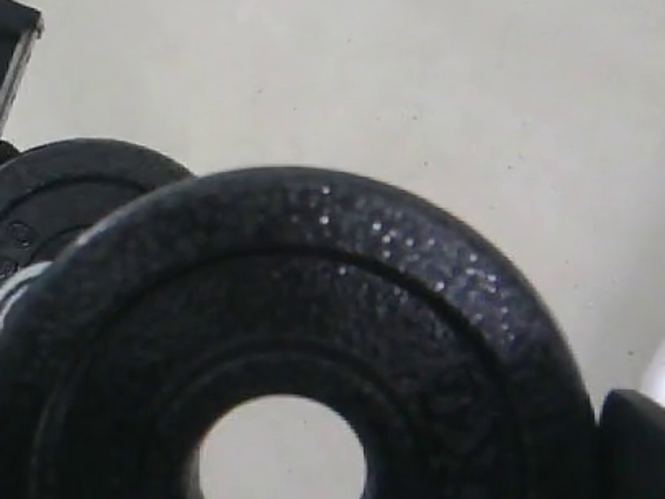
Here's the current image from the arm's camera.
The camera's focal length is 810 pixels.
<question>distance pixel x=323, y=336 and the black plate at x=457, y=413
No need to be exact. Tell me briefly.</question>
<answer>The real-world distance between pixel x=323, y=336 and the black plate at x=457, y=413 is approximately 2 centimeters.</answer>
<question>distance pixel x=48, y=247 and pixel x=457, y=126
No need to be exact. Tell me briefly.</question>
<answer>The real-world distance between pixel x=48, y=247 and pixel x=457, y=126 is approximately 19 centimeters.</answer>
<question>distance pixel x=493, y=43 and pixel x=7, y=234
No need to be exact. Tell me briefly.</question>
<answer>The real-world distance between pixel x=493, y=43 and pixel x=7, y=234 is approximately 23 centimeters.</answer>
